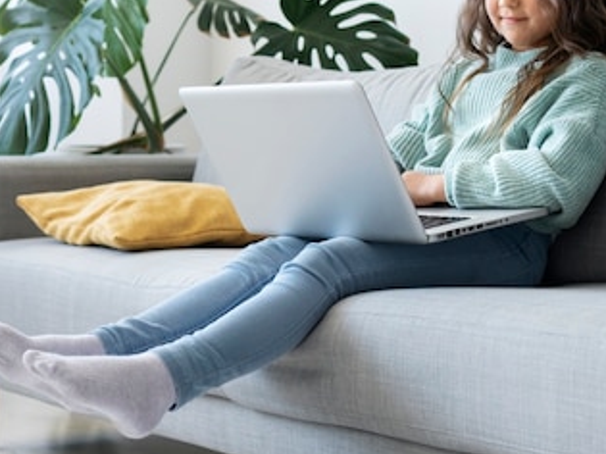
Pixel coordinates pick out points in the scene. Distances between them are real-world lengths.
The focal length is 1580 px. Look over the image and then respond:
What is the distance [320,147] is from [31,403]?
172 cm

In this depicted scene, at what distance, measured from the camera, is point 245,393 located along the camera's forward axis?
2333 millimetres

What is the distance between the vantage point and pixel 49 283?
2.81 meters

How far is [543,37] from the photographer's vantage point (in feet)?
8.34

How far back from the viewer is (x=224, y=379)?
6.80ft

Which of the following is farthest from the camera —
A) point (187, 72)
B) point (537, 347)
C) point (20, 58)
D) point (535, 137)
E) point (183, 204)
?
point (187, 72)

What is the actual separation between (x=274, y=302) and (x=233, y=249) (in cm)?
77

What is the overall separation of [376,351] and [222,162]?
48 centimetres

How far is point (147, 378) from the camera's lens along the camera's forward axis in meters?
1.98

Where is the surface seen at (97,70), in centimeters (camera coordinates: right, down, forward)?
(-44, -33, 338)

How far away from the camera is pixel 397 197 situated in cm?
214

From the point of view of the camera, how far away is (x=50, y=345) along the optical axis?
2.11m

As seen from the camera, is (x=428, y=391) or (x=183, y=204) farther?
(x=183, y=204)

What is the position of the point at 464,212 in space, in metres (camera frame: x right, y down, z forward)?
(0.24, -0.02, 2.32)

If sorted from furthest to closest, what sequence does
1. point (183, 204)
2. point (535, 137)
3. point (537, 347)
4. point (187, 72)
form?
point (187, 72), point (183, 204), point (535, 137), point (537, 347)

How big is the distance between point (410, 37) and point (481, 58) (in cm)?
123

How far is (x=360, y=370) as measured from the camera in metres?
2.11

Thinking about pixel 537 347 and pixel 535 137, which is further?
pixel 535 137

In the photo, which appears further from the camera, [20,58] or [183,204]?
[20,58]

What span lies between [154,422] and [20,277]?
3.22ft

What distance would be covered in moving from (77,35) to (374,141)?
145cm

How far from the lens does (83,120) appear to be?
15.1ft

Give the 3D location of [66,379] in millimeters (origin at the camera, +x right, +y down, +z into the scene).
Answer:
(-291, 188, 1936)
